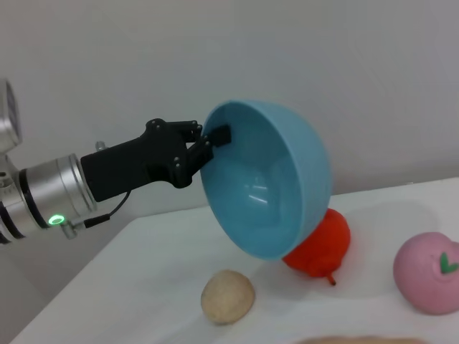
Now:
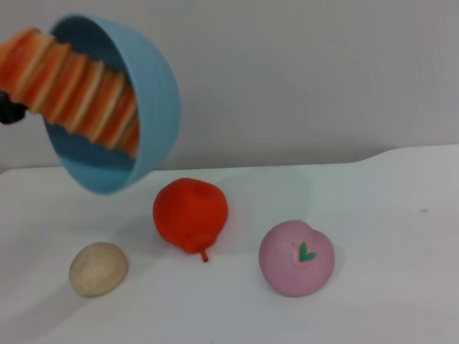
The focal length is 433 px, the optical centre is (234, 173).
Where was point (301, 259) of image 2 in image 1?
[443, 272]
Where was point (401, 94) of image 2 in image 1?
out of view
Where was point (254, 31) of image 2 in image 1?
[361, 52]
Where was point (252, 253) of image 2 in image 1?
[384, 274]
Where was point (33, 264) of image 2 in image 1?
[165, 298]
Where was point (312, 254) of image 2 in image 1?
[454, 265]
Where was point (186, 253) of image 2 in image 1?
[311, 277]
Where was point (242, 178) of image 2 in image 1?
[361, 201]
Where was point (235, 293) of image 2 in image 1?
[371, 315]
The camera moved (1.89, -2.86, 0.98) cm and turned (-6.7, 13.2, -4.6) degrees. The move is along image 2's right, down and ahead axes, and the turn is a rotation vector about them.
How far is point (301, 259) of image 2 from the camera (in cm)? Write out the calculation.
Same point in image 1: (443, 272)
Lens distortion: small
With the camera's turn undone = (443, 272) rotated by (6.7, -13.2, 4.6) degrees = (322, 225)
Disparity in y = 225 − 259 = -34 px
Pixels from centre = 225 − 173 = 52 px
Depth = (focal length × move down − pixels from centre × move ahead) ÷ disparity = (433 × (-2.86) − 52 × 0.98) ÷ (-34) = (-1238.38 − 50.96) ÷ (-34) = -1289.34 ÷ (-34) = 37.9 cm
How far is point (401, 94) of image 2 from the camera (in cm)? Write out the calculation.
Same point in image 1: out of view, so can't triangulate
Depth by eye ≈ 47.4 cm
